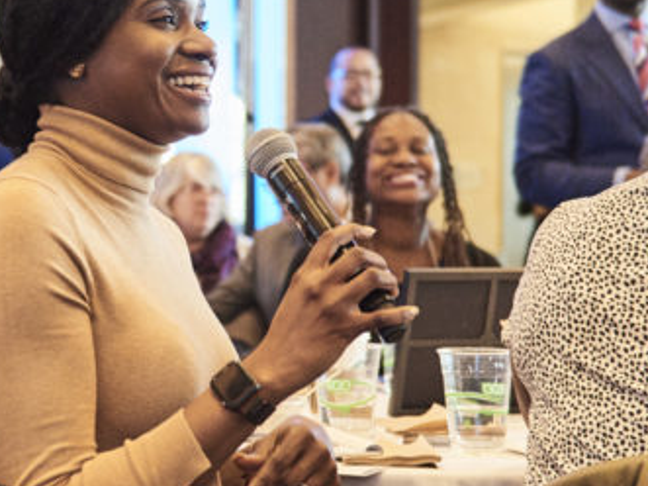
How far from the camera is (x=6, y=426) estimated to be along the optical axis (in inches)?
58.0

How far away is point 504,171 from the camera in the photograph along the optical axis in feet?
34.4

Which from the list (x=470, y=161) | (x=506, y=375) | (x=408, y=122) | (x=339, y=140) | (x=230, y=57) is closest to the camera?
(x=506, y=375)

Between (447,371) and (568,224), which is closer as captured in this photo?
(568,224)

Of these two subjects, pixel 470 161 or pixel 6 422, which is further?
pixel 470 161

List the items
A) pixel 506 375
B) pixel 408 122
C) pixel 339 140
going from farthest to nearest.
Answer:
1. pixel 339 140
2. pixel 408 122
3. pixel 506 375

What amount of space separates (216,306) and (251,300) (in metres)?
0.10

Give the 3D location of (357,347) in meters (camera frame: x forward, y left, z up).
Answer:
(2.91, -0.05, -0.17)

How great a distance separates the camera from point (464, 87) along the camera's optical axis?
1050 centimetres

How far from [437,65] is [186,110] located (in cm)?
879

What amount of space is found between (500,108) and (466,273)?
758 centimetres

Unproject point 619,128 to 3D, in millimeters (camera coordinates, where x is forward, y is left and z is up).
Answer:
(4811, -793, 309)

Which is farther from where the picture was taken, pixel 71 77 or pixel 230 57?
pixel 230 57

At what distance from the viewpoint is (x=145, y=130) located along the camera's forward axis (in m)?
1.67

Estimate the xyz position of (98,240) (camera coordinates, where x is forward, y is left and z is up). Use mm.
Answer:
(1576, 205, 3)

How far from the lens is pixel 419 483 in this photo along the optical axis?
92.2 inches

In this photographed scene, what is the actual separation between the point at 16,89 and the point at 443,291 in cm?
151

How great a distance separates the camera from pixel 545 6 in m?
10.5

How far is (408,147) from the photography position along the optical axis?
4344mm

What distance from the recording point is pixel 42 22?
163 centimetres

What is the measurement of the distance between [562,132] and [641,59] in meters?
0.33

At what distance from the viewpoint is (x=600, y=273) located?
166 centimetres

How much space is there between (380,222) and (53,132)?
107 inches
